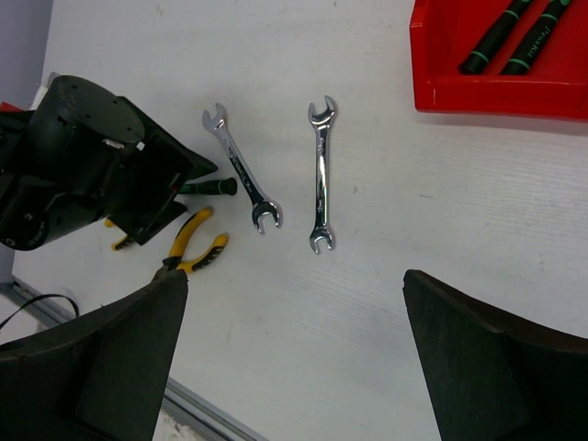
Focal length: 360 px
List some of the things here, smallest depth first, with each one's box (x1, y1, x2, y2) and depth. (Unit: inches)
- black green screwdriver: [501, 0, 571, 75]; 9.9 in
- black green screwdriver: [459, 0, 533, 75]; 10.3 in
- red plastic tray: [411, 0, 588, 120]; 10.4 in
- silver wrench: [308, 96, 337, 254]; 13.7 in
- silver wrench: [202, 103, 283, 234]; 14.8 in
- yellow handled pliers: [153, 208, 229, 280]; 16.9 in

